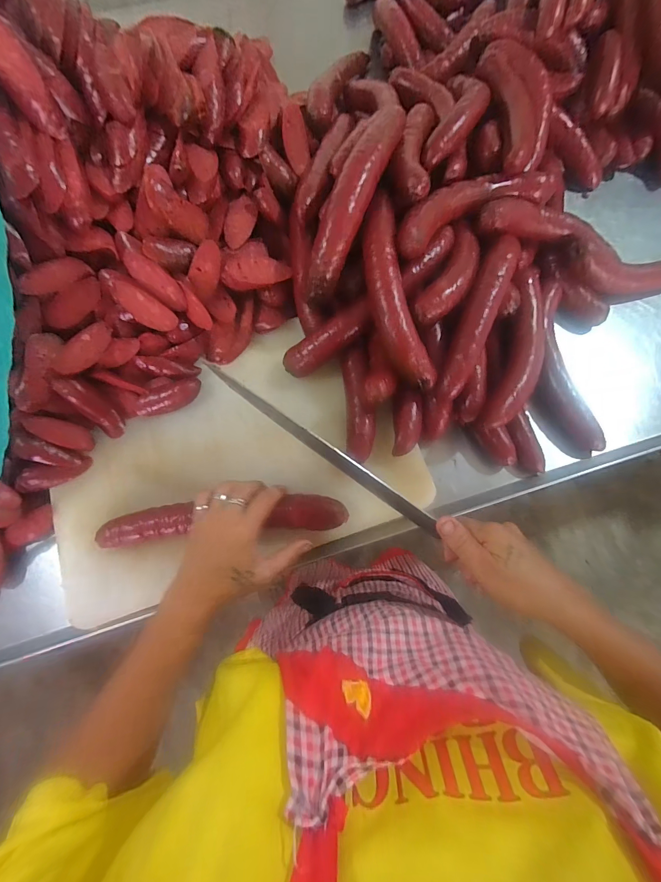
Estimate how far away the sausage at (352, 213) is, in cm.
40.4
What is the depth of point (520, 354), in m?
0.429
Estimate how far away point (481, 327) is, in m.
0.394
